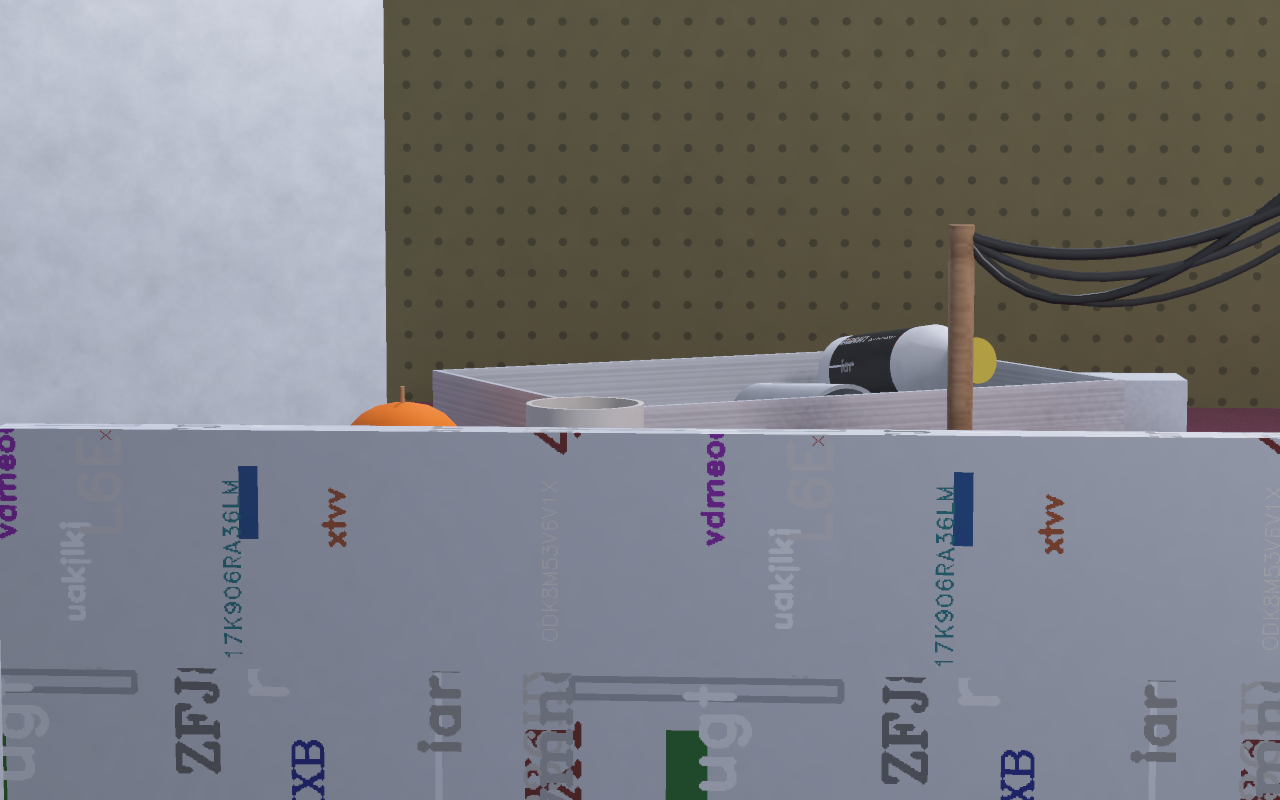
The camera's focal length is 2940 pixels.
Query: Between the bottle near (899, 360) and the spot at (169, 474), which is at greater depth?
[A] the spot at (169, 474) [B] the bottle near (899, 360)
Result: B
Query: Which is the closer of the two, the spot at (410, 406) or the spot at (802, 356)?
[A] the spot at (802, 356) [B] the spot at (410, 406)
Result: B
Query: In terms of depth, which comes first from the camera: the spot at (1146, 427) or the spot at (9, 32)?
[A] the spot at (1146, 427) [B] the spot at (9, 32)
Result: A
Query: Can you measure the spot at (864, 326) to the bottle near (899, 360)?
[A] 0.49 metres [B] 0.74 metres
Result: A
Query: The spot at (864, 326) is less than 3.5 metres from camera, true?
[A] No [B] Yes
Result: B
